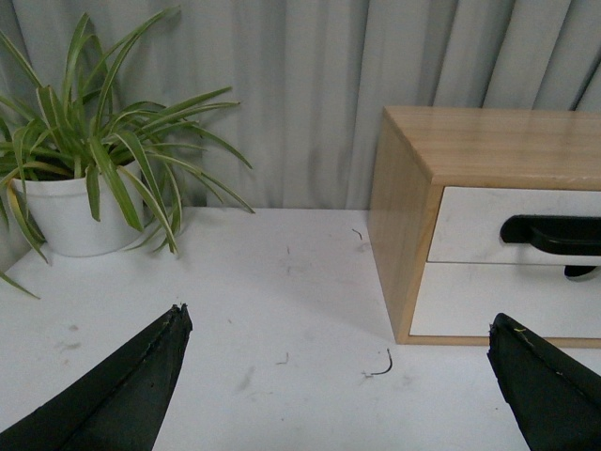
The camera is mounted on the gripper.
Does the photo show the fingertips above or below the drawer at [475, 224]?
below
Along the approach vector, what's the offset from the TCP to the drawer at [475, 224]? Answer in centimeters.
22.3
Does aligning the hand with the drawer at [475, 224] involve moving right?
yes
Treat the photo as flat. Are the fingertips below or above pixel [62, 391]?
above
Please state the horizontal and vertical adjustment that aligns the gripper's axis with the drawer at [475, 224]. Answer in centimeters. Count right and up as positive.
[15.3, -9.7]
